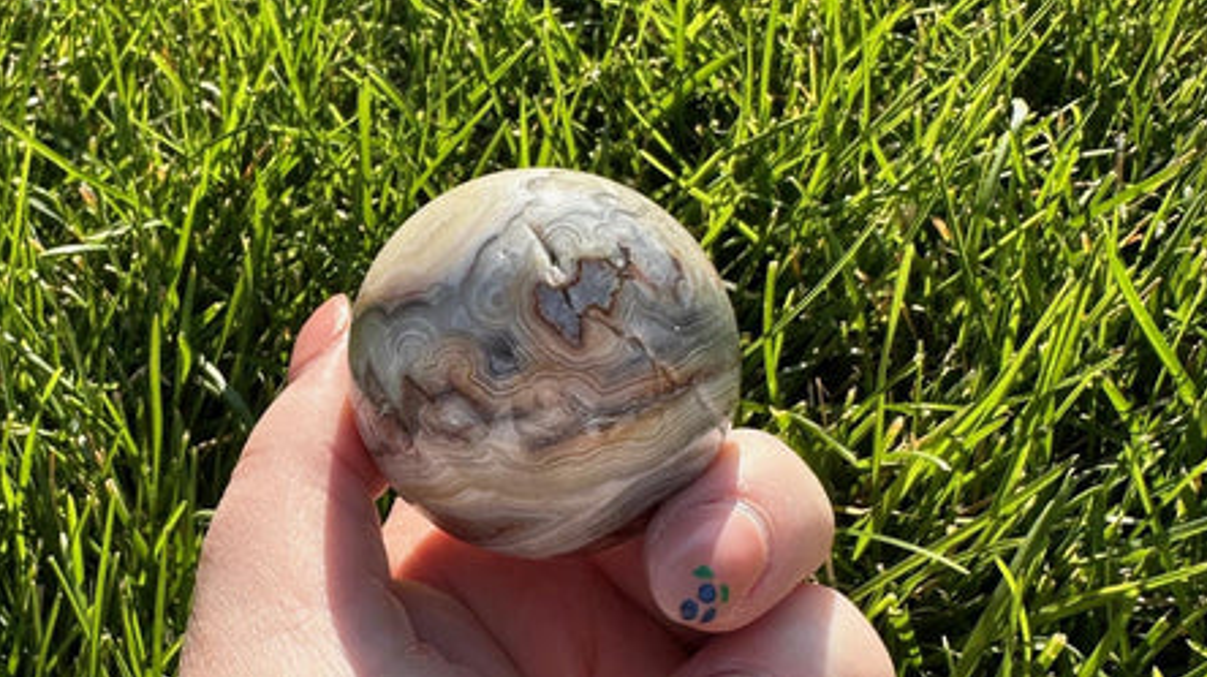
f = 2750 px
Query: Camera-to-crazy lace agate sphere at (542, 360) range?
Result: roughly 29.8 cm
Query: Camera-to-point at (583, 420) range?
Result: roughly 29.9 cm
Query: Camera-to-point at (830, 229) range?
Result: roughly 38.0 cm
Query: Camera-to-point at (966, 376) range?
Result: roughly 36.4 cm
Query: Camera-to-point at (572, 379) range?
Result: roughly 29.8 cm
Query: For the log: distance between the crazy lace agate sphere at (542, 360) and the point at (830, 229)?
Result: roughly 9.3 cm
